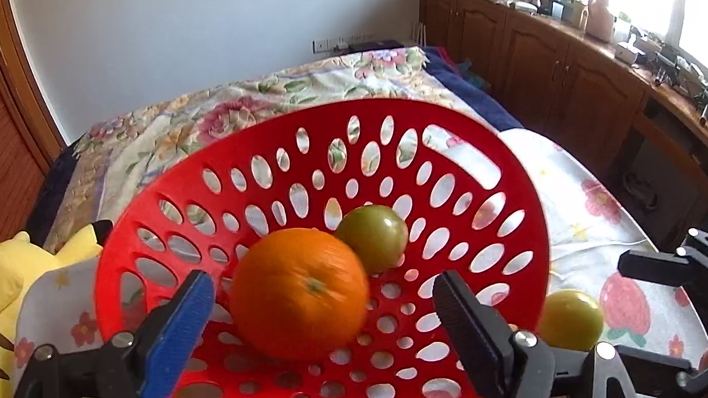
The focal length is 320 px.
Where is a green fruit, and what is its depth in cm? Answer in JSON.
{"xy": [372, 236], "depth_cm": 20.1}
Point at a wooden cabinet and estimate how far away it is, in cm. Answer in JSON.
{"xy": [584, 80], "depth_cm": 89.7}
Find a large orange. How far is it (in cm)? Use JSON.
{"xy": [300, 295], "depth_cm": 13.6}
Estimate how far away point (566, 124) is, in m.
1.071
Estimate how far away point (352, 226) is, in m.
0.207
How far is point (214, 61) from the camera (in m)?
1.697
